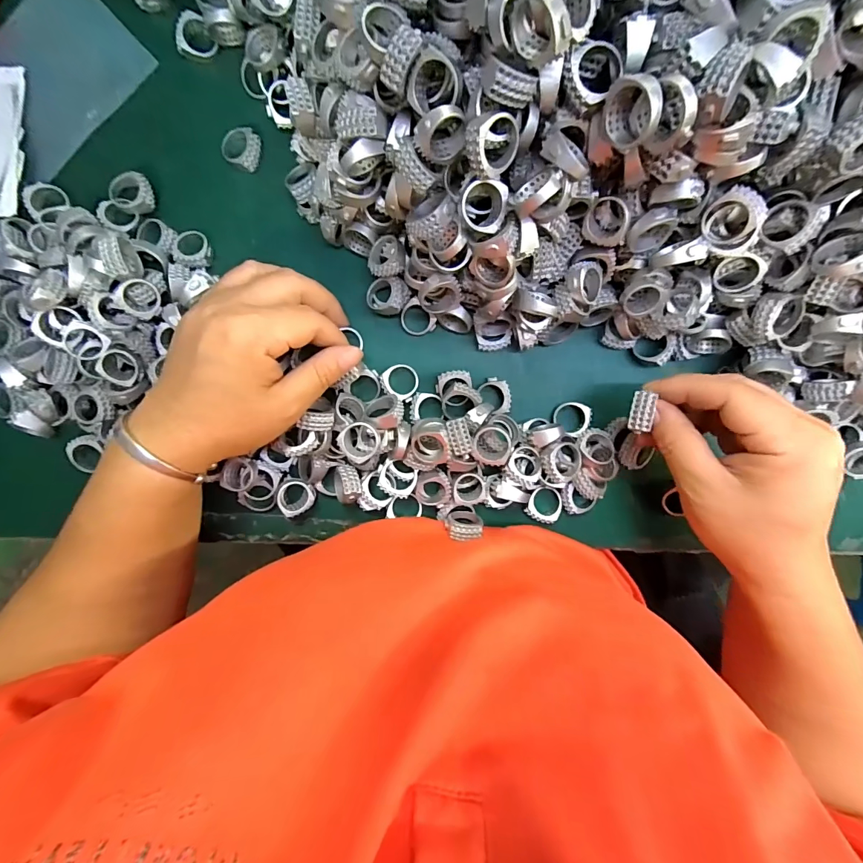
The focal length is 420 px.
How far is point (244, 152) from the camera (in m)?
0.254
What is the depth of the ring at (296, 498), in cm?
27.1
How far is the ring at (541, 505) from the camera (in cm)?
27.8
